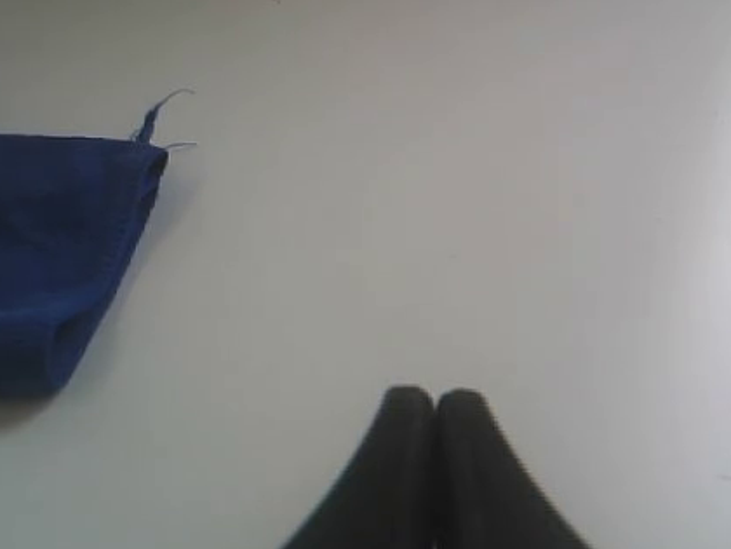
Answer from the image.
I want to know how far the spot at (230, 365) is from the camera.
0.348 m
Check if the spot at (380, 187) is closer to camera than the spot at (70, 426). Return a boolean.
false
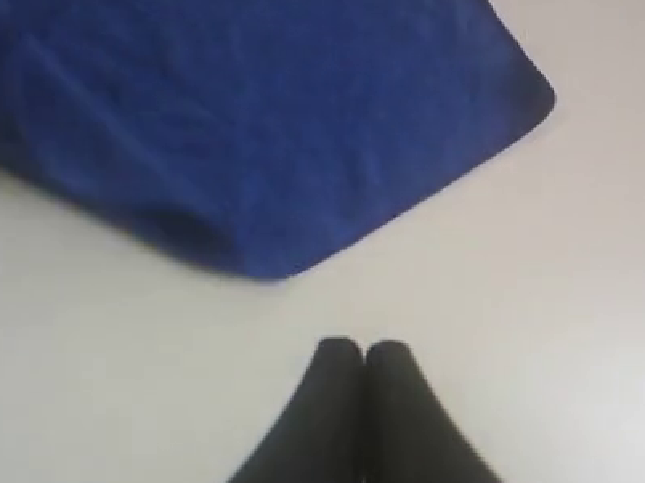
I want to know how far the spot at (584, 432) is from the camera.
0.444 m
